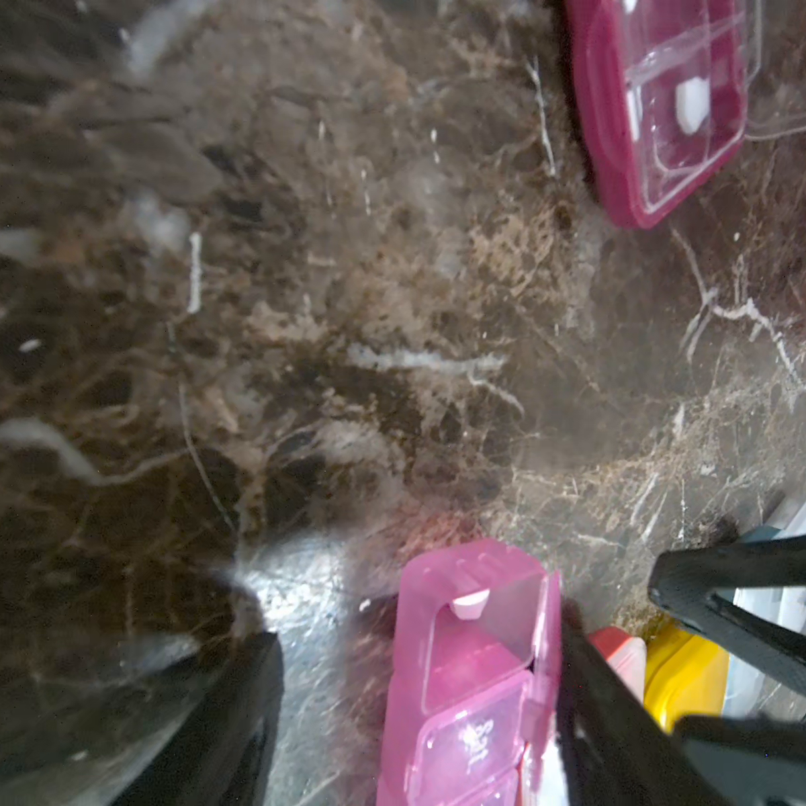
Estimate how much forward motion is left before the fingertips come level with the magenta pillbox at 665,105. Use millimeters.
93 mm
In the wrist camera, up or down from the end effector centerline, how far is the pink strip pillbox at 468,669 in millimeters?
down by 13 mm
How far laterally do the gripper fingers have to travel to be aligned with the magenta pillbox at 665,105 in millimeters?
right by 74 mm
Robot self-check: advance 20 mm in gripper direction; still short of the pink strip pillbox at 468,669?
no
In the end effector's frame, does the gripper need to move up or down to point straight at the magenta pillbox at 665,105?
up
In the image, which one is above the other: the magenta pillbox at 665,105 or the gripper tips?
the magenta pillbox at 665,105
